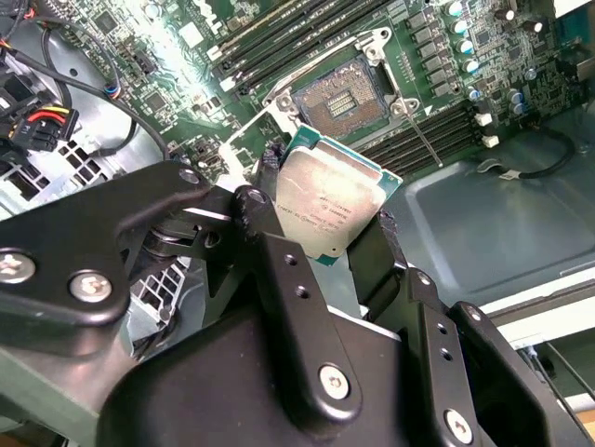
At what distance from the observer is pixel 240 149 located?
302 millimetres

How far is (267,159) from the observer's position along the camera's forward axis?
0.142 meters

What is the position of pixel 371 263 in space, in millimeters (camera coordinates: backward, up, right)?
(-140, -16, 28)

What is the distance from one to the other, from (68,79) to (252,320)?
262 mm

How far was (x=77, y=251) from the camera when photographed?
0.066 metres

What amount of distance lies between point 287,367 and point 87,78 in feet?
0.983

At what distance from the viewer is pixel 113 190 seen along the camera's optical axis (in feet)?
0.279

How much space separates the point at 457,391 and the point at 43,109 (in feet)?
0.913

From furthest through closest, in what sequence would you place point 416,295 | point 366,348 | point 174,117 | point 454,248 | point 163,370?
point 174,117 → point 454,248 → point 416,295 → point 366,348 → point 163,370

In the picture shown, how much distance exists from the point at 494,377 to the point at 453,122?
23.2cm

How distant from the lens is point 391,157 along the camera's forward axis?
0.985 ft

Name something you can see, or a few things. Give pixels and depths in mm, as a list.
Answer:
- thin locking lever (423, 140): 292 mm
- cpu (325, 206): 146 mm

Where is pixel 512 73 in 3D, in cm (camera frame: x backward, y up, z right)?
(-26.4, 10.8, 15.7)

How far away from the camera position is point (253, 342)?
7.1 centimetres

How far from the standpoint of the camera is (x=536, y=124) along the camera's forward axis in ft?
0.910

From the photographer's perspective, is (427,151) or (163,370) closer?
(163,370)

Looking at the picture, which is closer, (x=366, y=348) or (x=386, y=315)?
(x=366, y=348)

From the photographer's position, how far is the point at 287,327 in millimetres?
69
